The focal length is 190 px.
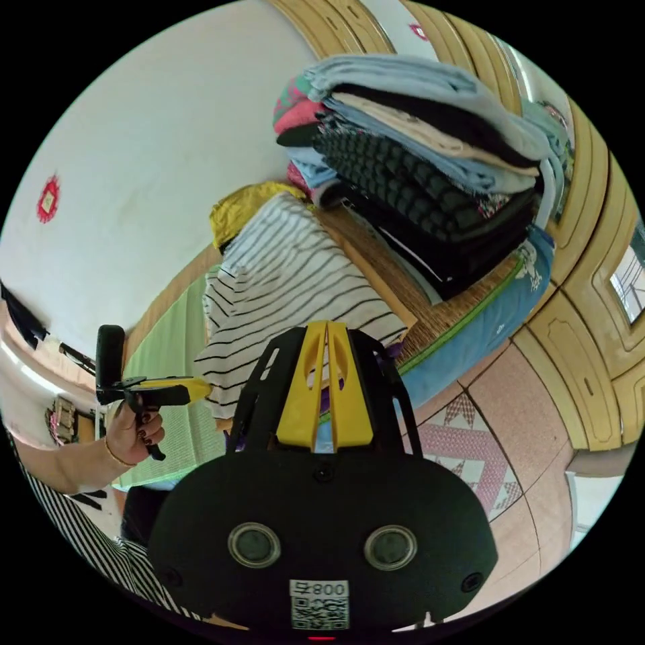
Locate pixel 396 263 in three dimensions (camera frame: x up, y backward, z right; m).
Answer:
(0.144, -0.384, 0.155)

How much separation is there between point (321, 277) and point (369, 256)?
0.197m

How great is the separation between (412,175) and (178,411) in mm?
830

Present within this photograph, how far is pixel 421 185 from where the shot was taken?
0.628 ft

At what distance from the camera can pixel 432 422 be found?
2.162ft

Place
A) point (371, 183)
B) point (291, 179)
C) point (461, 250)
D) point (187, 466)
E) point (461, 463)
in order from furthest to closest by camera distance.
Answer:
point (291, 179) → point (461, 463) → point (187, 466) → point (371, 183) → point (461, 250)

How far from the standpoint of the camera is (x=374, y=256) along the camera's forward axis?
1.374 feet

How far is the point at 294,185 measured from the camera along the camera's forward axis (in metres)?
0.712

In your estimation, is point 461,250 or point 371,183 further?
point 371,183

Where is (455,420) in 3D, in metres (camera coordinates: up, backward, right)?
(-0.385, -0.624, 0.544)

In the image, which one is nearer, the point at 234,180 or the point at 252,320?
the point at 252,320

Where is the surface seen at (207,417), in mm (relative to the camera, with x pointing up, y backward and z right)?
(-243, -425, -324)

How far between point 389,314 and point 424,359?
0.124 metres

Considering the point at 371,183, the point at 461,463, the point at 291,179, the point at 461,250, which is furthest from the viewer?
the point at 291,179

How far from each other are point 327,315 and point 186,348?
0.672 meters

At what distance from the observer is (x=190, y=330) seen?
66.9cm

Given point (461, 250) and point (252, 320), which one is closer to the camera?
point (461, 250)

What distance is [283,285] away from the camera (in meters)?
0.329

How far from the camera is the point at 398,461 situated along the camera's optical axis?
0.047m

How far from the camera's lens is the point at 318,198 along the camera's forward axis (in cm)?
54.7

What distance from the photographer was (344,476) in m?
0.044

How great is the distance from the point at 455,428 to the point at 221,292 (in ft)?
3.084

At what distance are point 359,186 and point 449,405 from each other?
0.840 m
